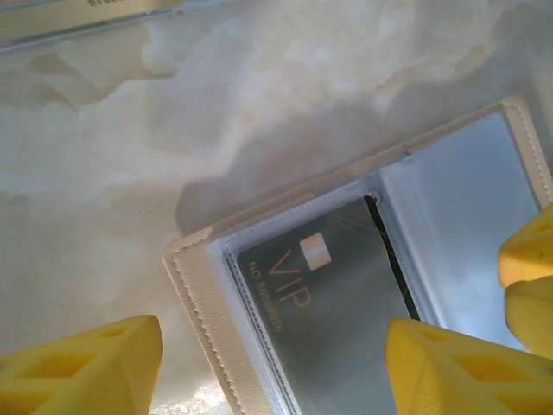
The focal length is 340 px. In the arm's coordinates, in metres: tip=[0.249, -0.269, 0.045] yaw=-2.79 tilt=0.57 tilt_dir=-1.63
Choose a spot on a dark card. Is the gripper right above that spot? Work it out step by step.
Dark card: at (320, 303)
Where the gripper would land: (257, 316)
Offset right in the picture: about 0.022 m
Offset up in the picture: about 0.004 m
Picture right, in the arm's axes = (cos(yaw), sin(yaw)) = (cos(-2.79), sin(-2.79)) = (-0.939, -0.344)
Picture up, in the arm's axes = (-sin(yaw), cos(yaw)) = (0.344, -0.939)
Move = offset right * picture right + offset up * picture up = 0.022 * (-0.939, -0.344) + 0.004 * (0.344, -0.939) = (-0.019, -0.011) m
Goal = tip + move = (0.249, -0.269) + (-0.019, -0.011) = (0.230, -0.280) m
Length of the move = sqrt((-0.019)^2 + (-0.011)^2) = 0.022 m
Lined up (within 0.02 m)? 0.022 >= 0.02, so no
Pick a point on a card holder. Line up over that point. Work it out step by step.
Card holder: at (203, 294)
Where the gripper would land: (257, 316)
Offset right in the picture: about -0.018 m
Offset up in the picture: about 0.007 m
Picture right, in the arm's axes = (cos(yaw), sin(yaw)) = (cos(-2.79), sin(-2.79)) = (-0.939, -0.344)
Picture up, in the arm's axes = (-sin(yaw), cos(yaw)) = (0.344, -0.939)
Move = offset right * picture right + offset up * picture up = -0.018 * (-0.939, -0.344) + 0.007 * (0.344, -0.939) = (0.019, 0.000) m
Goal = tip + move = (0.249, -0.269) + (0.019, 0.000) = (0.268, -0.269) m
Length of the move = sqrt(0.019^2 + 0.000^2) = 0.019 m
Lined up already (within 0.02 m)? 0.019 < 0.02, so yes
